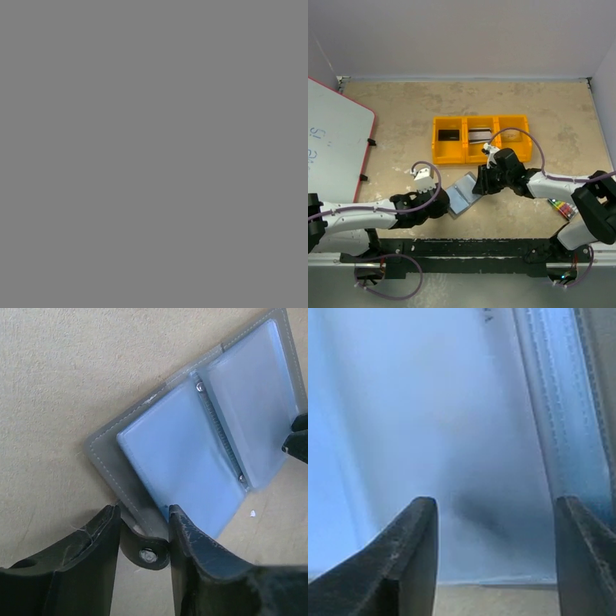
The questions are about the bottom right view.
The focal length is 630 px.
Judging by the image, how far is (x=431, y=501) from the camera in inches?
5.55

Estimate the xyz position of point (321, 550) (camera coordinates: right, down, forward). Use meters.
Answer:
(-0.042, 0.026, 0.191)

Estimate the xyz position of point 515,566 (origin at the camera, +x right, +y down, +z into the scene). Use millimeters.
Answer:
(14, 27, 160)

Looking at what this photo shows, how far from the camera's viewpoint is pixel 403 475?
0.17 m

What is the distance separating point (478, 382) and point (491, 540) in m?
0.04

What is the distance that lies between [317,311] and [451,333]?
0.04m

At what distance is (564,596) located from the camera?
0.14 m

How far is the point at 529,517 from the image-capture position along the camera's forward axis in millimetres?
153

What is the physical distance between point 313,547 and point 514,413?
3.24 inches

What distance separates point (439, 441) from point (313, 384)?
4.1 cm

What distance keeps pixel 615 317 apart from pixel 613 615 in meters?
0.07

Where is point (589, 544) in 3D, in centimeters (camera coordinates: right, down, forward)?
(2.2, 1.4, 10.8)

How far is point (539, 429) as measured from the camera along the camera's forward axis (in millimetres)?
144

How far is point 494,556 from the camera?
0.16m

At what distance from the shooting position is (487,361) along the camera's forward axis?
14.4 cm

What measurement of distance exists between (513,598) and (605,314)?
8.3 cm

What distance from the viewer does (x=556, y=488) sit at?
0.15 m

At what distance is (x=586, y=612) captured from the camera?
0.332ft
